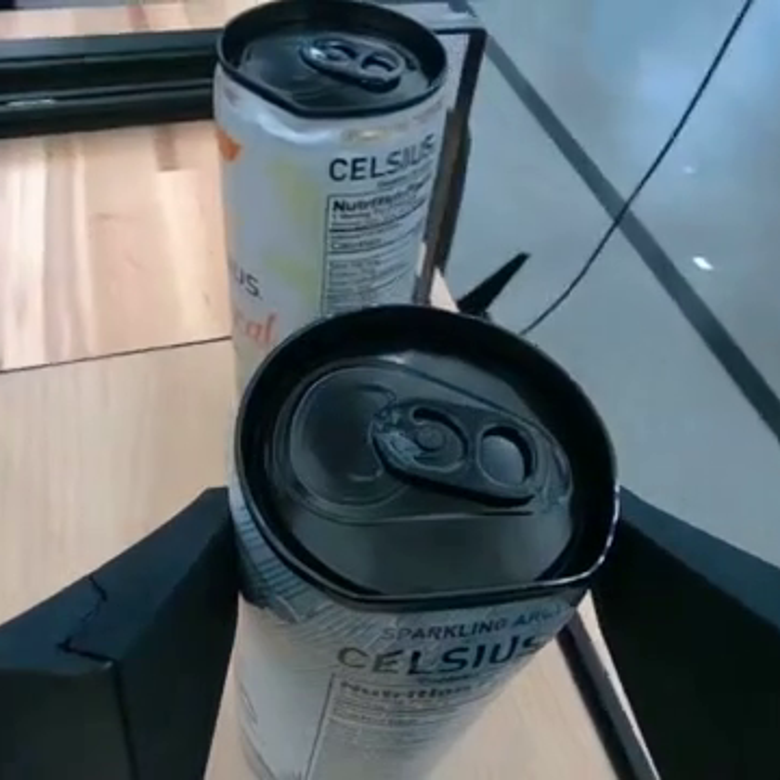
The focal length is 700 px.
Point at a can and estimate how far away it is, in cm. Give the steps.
Location: (330, 74)
Opposite edges: (224, 193), (430, 193)
Size in pixels = 430 − 224 = 206 px
Actual size ≈ 5.2 cm
Distance = focal length × actual size / size in pixels = 700 × 5.2 / 206 = 17.7 cm
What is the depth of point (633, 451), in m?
1.36
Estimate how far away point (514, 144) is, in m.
2.04
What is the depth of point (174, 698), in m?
0.07
